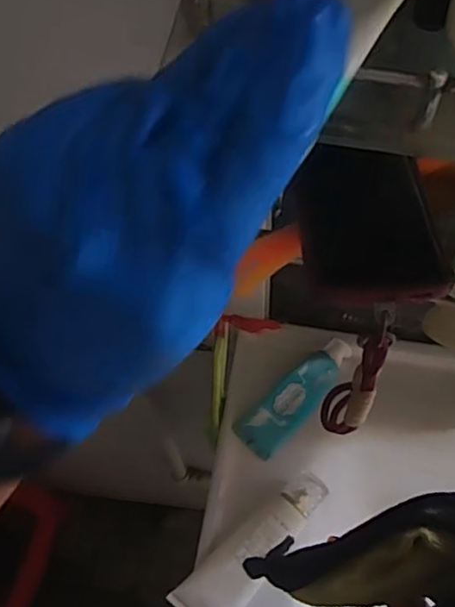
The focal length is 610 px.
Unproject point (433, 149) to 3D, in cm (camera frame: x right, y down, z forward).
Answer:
(9.8, -7.1, 29.6)

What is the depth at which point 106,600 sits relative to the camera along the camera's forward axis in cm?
126.0

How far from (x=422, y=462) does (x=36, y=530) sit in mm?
929

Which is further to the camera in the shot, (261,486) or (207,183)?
(261,486)

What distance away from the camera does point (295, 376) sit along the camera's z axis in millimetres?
613

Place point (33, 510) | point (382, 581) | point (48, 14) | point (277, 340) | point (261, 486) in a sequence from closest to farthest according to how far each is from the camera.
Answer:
point (382, 581), point (48, 14), point (261, 486), point (277, 340), point (33, 510)

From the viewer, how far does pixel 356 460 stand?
1.968ft

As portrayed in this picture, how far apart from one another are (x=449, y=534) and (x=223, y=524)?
0.327m

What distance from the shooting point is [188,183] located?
0.155 meters

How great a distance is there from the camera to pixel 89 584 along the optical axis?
125.6cm

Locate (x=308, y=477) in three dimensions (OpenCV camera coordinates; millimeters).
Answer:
(77, 163, 552)

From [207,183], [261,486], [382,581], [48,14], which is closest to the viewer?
[207,183]

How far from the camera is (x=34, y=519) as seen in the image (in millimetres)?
1248

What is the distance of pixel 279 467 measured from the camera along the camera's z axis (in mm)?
592

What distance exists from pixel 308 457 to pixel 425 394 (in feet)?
0.460

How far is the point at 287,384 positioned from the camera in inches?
24.18

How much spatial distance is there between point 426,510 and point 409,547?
0.022m

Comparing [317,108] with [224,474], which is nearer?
[317,108]

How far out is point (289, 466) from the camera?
594 mm

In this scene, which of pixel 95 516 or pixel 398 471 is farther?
pixel 95 516

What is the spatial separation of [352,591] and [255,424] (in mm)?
335

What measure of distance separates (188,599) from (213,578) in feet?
0.094

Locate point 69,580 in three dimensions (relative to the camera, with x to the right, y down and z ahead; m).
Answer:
(-0.335, 0.585, 1.243)
